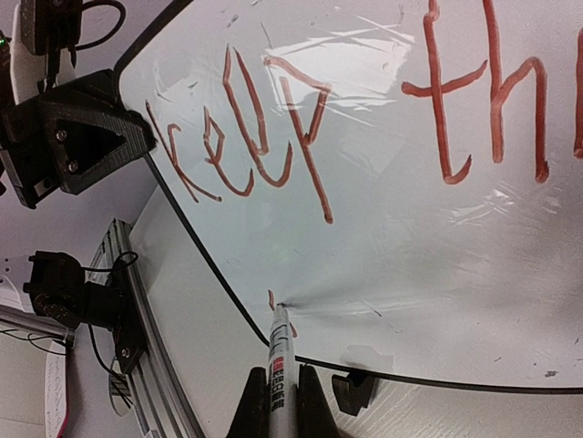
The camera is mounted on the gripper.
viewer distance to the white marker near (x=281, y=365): 10.0 centimeters
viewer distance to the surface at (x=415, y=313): 12.0 centimeters
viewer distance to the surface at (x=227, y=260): 17.2 centimeters
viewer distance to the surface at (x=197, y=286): 34.6 centimeters
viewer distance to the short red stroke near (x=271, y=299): 17.2 centimeters
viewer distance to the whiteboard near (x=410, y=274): 11.0 centimeters
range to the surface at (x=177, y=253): 40.1 centimeters
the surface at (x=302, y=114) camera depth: 9.5 centimeters
